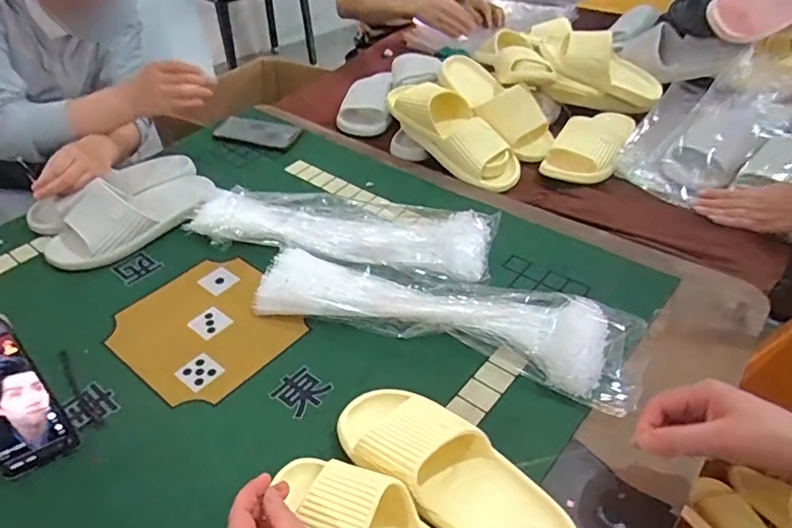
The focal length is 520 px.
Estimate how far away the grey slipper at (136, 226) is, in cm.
79.7
